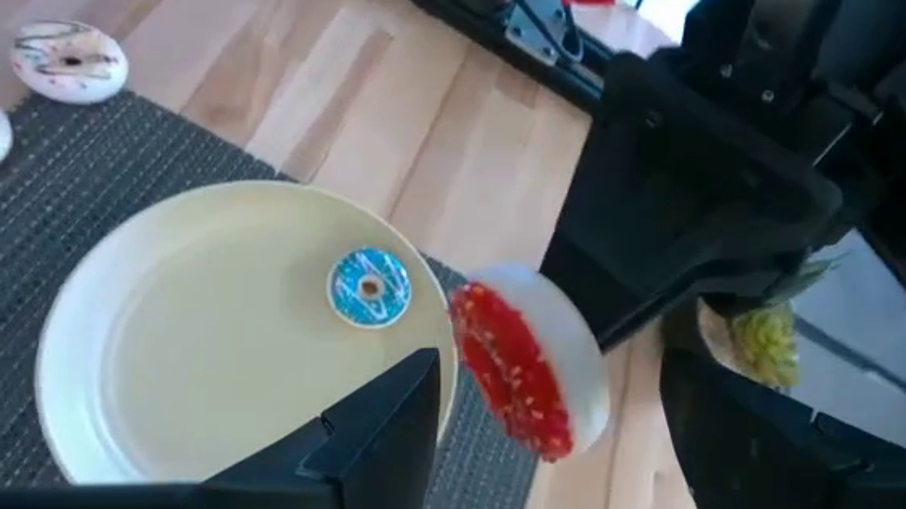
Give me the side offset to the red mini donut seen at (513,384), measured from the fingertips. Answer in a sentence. It comes to 1.1 cm left.
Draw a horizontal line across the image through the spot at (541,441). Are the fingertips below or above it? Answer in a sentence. The fingertips appear above the spot at (541,441) in the image.
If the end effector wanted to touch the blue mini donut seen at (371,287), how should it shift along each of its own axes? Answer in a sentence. Shift 9.5 cm left, 5.1 cm down and 19.5 cm forward.
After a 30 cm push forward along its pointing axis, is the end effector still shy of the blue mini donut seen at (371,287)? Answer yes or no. no
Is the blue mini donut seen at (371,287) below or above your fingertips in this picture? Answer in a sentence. In the picture, the blue mini donut seen at (371,287) is above the fingertips.
